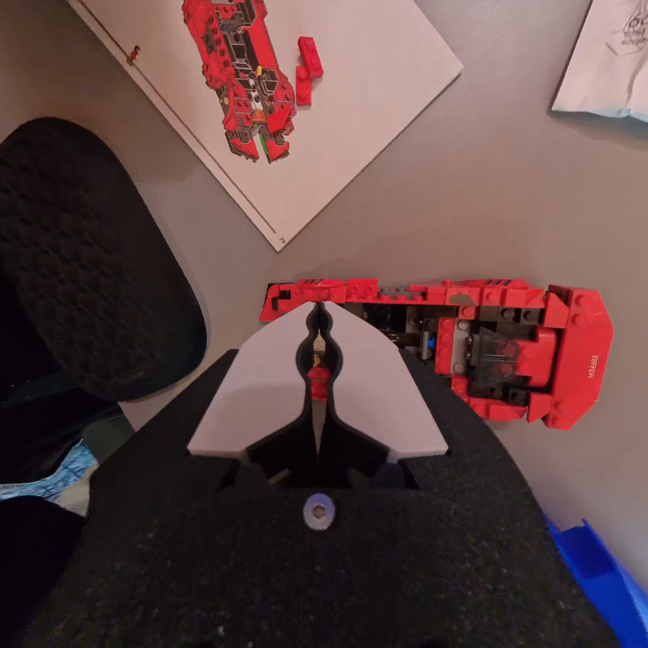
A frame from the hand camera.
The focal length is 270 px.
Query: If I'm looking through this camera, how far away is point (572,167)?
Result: The depth is 13.0 cm.
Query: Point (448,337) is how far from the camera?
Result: About 13.6 cm.
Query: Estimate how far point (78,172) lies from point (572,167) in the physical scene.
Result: My estimate is 27.0 cm.
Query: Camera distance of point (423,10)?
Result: 12.6 cm, roughly.
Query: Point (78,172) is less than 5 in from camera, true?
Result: no
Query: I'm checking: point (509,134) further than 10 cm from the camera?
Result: yes
